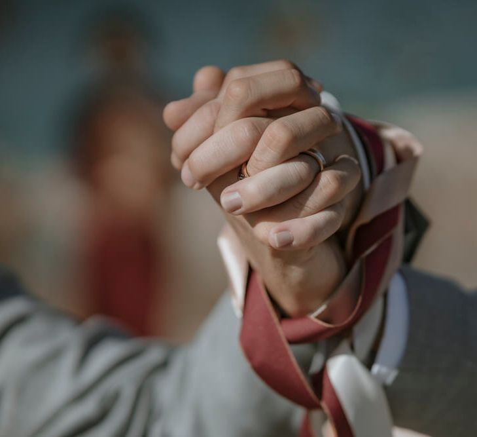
Input: Depth to the blurred figure in red, please.
Output: roughly 10.5 feet
